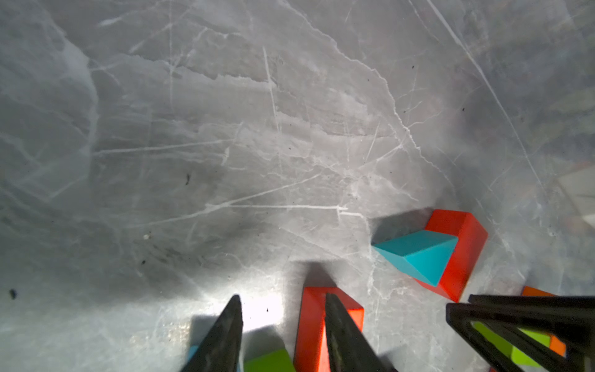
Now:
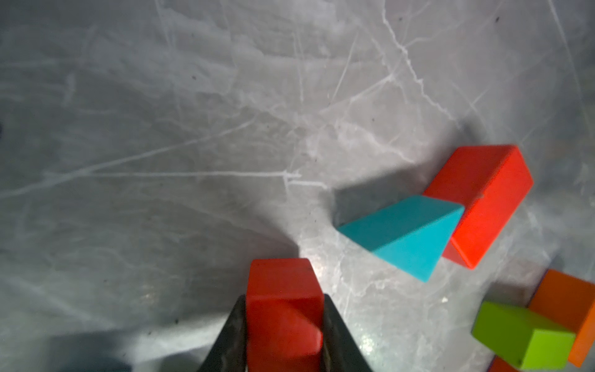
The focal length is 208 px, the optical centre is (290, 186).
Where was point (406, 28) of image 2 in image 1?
[408, 117]
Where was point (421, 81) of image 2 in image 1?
[419, 148]
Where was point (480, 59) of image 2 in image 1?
[455, 133]
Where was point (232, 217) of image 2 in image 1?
[305, 235]
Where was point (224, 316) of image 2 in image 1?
[296, 309]
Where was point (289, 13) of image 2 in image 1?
[341, 111]
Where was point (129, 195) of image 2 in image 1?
[248, 219]
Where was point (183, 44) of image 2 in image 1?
[285, 130]
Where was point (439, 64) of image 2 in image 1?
[429, 137]
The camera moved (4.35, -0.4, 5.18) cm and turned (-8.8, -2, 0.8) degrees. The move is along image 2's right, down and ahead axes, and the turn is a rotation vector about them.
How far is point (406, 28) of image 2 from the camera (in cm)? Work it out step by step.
Match in image 1: (408, 117)
Lens distortion: small, but non-square pixels can throw off triangulation
Depth ~ 11.2 cm
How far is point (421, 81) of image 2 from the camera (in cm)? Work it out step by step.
Match in image 1: (419, 148)
Lens distortion: small, but non-square pixels can throw off triangulation
Depth ~ 12.0 cm
